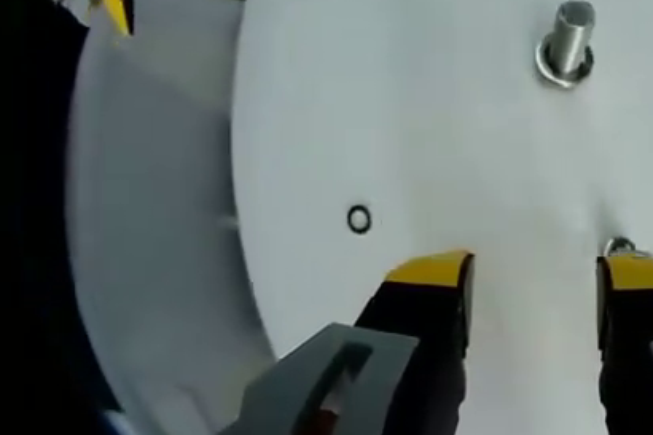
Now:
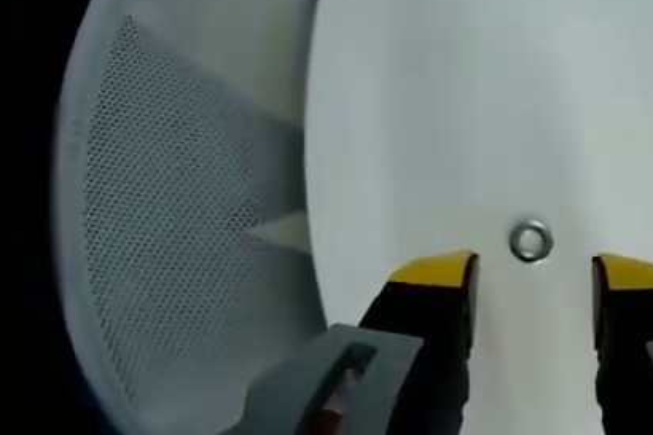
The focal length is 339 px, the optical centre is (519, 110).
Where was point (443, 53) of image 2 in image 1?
[311, 79]
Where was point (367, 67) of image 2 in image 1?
[267, 92]
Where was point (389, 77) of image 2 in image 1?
[279, 99]
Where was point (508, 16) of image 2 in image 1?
[355, 47]
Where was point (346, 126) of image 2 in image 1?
[254, 136]
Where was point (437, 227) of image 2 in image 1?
[305, 203]
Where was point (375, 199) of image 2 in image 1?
[271, 186]
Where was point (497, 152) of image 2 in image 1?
[339, 150]
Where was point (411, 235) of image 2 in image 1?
[291, 209]
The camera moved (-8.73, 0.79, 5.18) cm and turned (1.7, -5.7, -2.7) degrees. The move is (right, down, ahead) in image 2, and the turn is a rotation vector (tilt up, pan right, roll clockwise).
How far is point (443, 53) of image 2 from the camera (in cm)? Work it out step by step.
Same point in image 1: (311, 79)
Lens distortion: too large to triangulate
Depth by eye ≈ 17.4 cm
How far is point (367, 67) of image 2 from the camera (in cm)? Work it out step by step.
Same point in image 1: (267, 92)
Lens distortion: too large to triangulate
Depth by eye ≈ 17.5 cm
